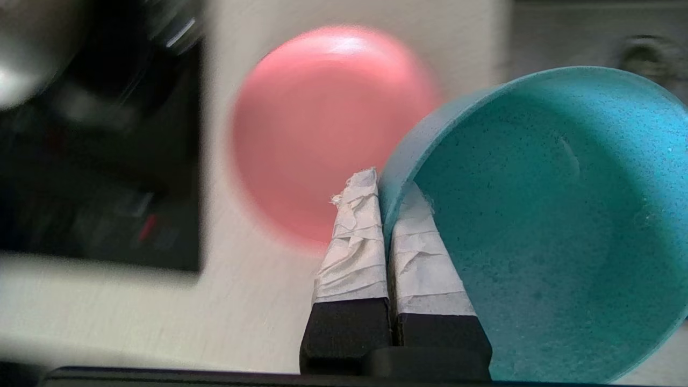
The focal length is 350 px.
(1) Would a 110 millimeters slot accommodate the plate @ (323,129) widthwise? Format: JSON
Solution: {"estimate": false}
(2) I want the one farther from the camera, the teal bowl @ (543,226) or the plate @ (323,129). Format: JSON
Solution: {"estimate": "plate"}
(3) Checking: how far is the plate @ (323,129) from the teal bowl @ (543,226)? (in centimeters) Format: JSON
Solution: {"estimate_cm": 21.5}
